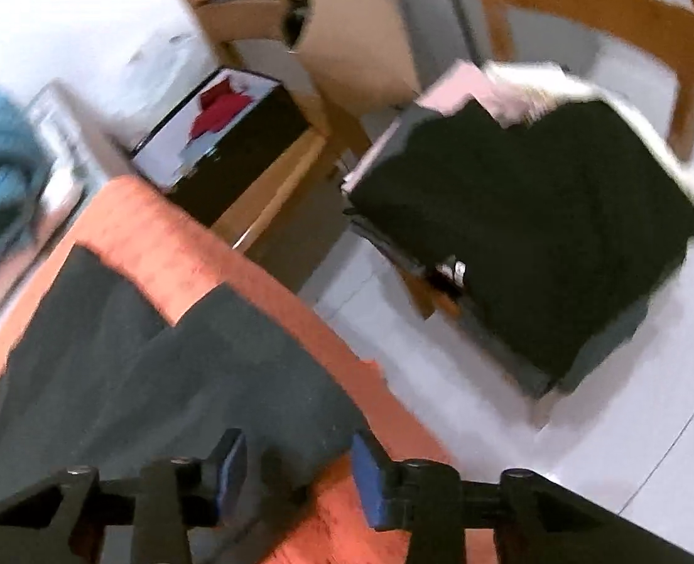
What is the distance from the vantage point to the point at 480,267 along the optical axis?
17.55 inches

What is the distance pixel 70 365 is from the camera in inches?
11.15

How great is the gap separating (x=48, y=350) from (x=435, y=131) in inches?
18.36

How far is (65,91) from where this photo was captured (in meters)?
0.832

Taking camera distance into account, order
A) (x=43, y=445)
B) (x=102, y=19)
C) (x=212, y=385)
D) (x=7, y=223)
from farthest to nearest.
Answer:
(x=102, y=19) → (x=7, y=223) → (x=43, y=445) → (x=212, y=385)

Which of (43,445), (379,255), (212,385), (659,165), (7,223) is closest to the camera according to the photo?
(212,385)

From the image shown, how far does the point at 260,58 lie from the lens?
3.130ft

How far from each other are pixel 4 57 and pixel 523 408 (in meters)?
1.360

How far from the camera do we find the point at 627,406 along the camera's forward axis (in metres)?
0.806

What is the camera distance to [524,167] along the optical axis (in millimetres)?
463

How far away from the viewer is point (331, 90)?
70.7 centimetres

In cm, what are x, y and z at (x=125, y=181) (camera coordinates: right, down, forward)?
(-20.6, -10.0, 39.9)

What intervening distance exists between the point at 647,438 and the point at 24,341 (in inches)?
39.94

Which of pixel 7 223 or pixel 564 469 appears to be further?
pixel 564 469

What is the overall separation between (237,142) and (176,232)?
49.7cm

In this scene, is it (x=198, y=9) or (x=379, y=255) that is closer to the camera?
(x=198, y=9)

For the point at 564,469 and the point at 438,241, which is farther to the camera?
the point at 564,469

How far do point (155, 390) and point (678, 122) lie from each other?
0.658m

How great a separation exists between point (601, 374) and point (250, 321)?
2.904 feet

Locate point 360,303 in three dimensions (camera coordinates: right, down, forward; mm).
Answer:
(33, 52, 1172)

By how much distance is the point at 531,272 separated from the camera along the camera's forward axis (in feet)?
1.400

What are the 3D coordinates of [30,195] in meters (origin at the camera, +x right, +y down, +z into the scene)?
(-0.289, -0.089, 0.356)

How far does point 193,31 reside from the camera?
0.937 m
